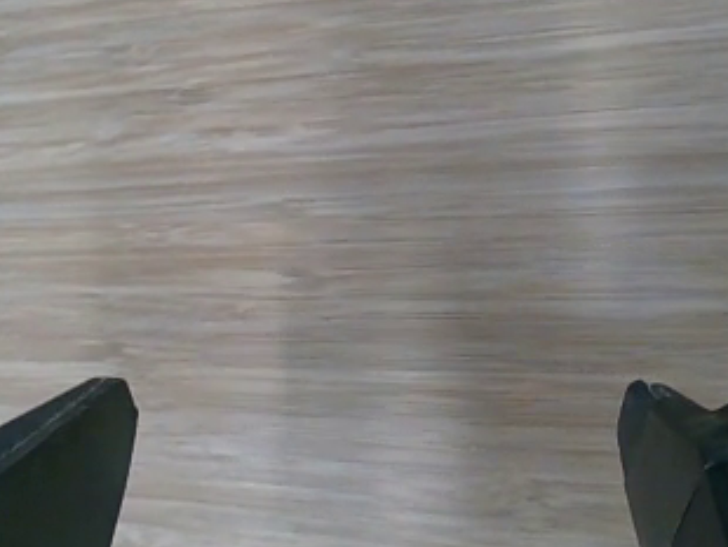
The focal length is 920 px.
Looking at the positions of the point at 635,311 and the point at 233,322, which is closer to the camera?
the point at 635,311

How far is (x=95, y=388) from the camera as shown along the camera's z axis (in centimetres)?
14.0

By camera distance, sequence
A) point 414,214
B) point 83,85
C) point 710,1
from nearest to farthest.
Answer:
1. point 710,1
2. point 414,214
3. point 83,85

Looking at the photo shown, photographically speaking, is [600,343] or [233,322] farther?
[233,322]

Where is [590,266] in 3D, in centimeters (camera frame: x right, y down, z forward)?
(4.7, -0.1, 18.8)

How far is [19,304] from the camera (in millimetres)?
238

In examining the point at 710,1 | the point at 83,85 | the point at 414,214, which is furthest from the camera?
the point at 83,85

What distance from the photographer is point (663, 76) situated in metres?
0.18

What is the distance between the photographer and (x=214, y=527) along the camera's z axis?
0.22 meters

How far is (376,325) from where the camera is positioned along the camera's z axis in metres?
0.20

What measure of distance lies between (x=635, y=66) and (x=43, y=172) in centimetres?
14.6

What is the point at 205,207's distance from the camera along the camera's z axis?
0.720ft

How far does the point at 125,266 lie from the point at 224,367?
3.6 centimetres

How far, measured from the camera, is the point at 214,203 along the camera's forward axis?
0.717 feet

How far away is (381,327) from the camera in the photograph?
0.20 m

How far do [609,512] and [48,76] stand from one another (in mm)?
171

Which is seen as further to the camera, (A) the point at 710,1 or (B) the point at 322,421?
(B) the point at 322,421

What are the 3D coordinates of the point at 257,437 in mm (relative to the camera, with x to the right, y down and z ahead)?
(-25, 38, 214)

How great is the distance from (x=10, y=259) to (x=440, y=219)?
115mm

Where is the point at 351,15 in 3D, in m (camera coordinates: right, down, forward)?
(-0.003, -0.058, 0.207)

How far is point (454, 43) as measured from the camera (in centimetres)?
19.9

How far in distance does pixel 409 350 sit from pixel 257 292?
0.129 feet

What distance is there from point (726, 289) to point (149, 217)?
133mm
